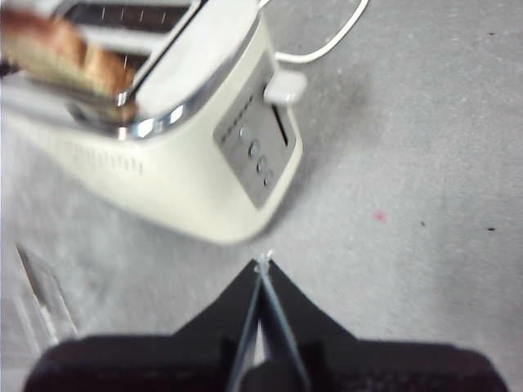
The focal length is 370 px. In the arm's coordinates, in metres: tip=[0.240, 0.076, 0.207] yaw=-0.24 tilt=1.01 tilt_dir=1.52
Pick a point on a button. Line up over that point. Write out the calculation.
Button: at (255, 146)
Spot straight below the gripper: (337, 368)
Offset right in the image ≈ -0.036 m
Offset up in the image ≈ 0.143 m
Image right, in the arm's axes = (cos(yaw), sin(yaw)) = (cos(-0.24), sin(-0.24)) = (0.971, -0.238)
Image up, in the arm's axes = (-sin(yaw), cos(yaw)) = (0.238, 0.971)
Move = offset right × image right + offset up × image up = -0.036 × (0.971, -0.238) + 0.143 × (0.238, 0.971) = (-0.001, 0.147) m
New position = tip + move = (0.240, 0.076) + (-0.001, 0.147) = (0.239, 0.223) m
Length of the move = √((-0.001)² + 0.147²) = 0.147 m
Lined up before moving (within 0.02 m)? 0.147 ≥ 0.02, so no
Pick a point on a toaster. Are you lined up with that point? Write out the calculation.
Toaster: at (204, 161)
Spot straight below the gripper: (337, 368)
Offset right in the image ≈ -0.063 m
Offset up in the image ≈ 0.109 m
Image right, in the arm's axes = (cos(yaw), sin(yaw)) = (cos(-0.24), sin(-0.24)) = (0.971, -0.238)
Image up, in the arm's axes = (-sin(yaw), cos(yaw)) = (0.238, 0.971)
Move = offset right × image right + offset up × image up = -0.063 × (0.971, -0.238) + 0.109 × (0.238, 0.971) = (-0.035, 0.121) m
New position = tip + move = (0.240, 0.076) + (-0.035, 0.121) = (0.205, 0.197) m
Length of the move = √((-0.035)² + 0.121²) = 0.126 m
Lined up (within 0.02 m)? 0.126 ≥ 0.02, so no
